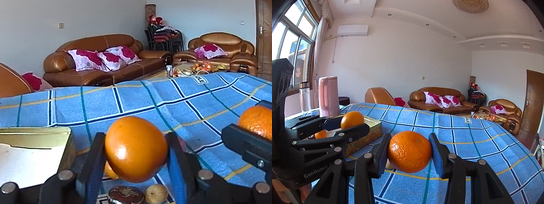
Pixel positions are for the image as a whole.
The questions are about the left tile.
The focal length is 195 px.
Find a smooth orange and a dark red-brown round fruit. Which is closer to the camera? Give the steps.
Smooth orange: at (137, 148), depth ~ 9.4 cm
Dark red-brown round fruit: at (125, 199), depth ~ 18.7 cm
Comparison: 9.4 < 18.7
Closer to the camera: smooth orange
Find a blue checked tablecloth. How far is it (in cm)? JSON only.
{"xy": [173, 100], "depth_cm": 44.2}
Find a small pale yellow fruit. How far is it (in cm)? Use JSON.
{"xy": [156, 194], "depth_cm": 19.9}
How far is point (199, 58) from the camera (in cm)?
318.4
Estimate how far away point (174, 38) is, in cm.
394.5
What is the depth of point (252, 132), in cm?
10.6
